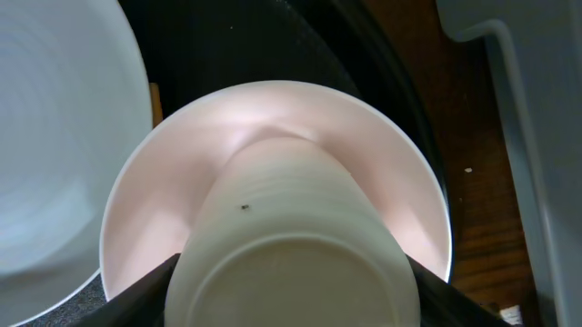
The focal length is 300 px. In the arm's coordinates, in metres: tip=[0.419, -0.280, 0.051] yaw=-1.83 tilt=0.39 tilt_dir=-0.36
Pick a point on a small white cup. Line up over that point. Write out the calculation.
Small white cup: at (296, 226)
Where the gripper would land: (288, 268)
Offset right in the image: about 0.001 m
Offset up in the image: about 0.023 m
Image right, in the arm's axes = (cos(yaw), sin(yaw)) = (cos(-1.83), sin(-1.83)) = (-0.256, -0.967)
Image up, in the arm's axes = (-sin(yaw), cos(yaw)) = (0.967, -0.256)
Move = offset right * image right + offset up * image up = 0.001 * (-0.256, -0.967) + 0.023 * (0.967, -0.256) = (0.022, -0.007) m
New position = tip + move = (0.419, -0.280) + (0.022, -0.007) = (0.441, -0.287) m
Distance to move = sqrt(0.022^2 + (-0.007)^2) = 0.023 m
Lined up already (within 0.02 m)? 0.023 >= 0.02, so no
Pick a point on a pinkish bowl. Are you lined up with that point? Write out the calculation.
Pinkish bowl: at (272, 108)
Where the gripper would land: (288, 268)
Offset right in the image: about -0.006 m
Offset up in the image: about 0.053 m
Image right, in the arm's axes = (cos(yaw), sin(yaw)) = (cos(-1.83), sin(-1.83)) = (-0.256, -0.967)
Image up, in the arm's axes = (-sin(yaw), cos(yaw)) = (0.967, -0.256)
Move = offset right * image right + offset up * image up = -0.006 * (-0.256, -0.967) + 0.053 * (0.967, -0.256) = (0.053, -0.008) m
New position = tip + move = (0.419, -0.280) + (0.053, -0.008) = (0.472, -0.288) m
Distance to move = sqrt(0.053^2 + (-0.008)^2) = 0.054 m
Lined up (within 0.02 m)? 0.054 >= 0.02, so no
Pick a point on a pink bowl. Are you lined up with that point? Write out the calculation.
Pink bowl: at (164, 190)
Where the gripper would land: (288, 268)
Offset right in the image: about -0.047 m
Offset up in the image: about 0.023 m
Image right, in the arm's axes = (cos(yaw), sin(yaw)) = (cos(-1.83), sin(-1.83)) = (-0.256, -0.967)
Image up, in the arm's axes = (-sin(yaw), cos(yaw)) = (0.967, -0.256)
Move = offset right * image right + offset up * image up = -0.047 * (-0.256, -0.967) + 0.023 * (0.967, -0.256) = (0.034, 0.040) m
New position = tip + move = (0.419, -0.280) + (0.034, 0.040) = (0.453, -0.240) m
Distance to move = sqrt(0.034^2 + 0.040^2) = 0.052 m
Lined up (within 0.02 m)? 0.052 >= 0.02, so no
